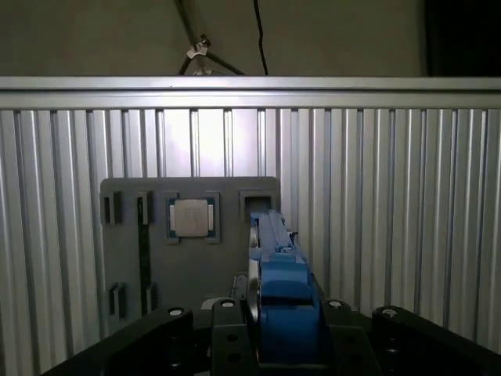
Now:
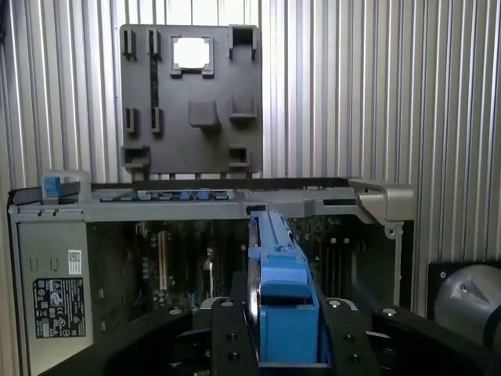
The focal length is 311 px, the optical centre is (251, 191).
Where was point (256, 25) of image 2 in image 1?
[274, 179]
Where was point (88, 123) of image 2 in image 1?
[62, 297]
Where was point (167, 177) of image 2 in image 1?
hidden
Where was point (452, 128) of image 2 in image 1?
out of view
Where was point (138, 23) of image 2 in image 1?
[125, 174]
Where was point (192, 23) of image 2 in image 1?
[192, 172]
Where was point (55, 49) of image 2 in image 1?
[20, 209]
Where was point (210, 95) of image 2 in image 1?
[215, 264]
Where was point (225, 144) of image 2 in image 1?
hidden
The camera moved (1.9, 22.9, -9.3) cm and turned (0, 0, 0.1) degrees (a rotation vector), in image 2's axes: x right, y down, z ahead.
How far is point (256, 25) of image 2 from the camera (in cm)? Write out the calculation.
In image 1: (274, 179)
Lens distortion: small
Without the rotation = (274, 179) rotated by (0, 0, -0.1) degrees = (274, 179)
Shift in y = 179 − 25 = 154 px
Pixels from centre = 179 − 191 = -12 px
Depth = (focal length × move down − pixels from centre × move ahead) / shift = (311 × 22.9 − (-12) × (-9.3)) / 154 = (7121.9 − 111.6) / 154 = 7010.3 / 154 = 45.5 cm
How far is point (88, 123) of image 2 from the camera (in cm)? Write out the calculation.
In image 1: (62, 297)
Lens distortion: small
Without the rotation = (62, 297) rotated by (0, 0, -0.1) degrees = (62, 297)
Shift in y = 297 − 123 = 174 px
Pixels from centre = 297 − 191 = 106 px
Depth = (focal length × move down − pixels from centre × move ahead) / shift = (311 × 22.9 − 106 × (-9.3)) / 174 = (7121.9 − (-985.8)) / 174 = 8107.7 / 174 = 46.6 cm
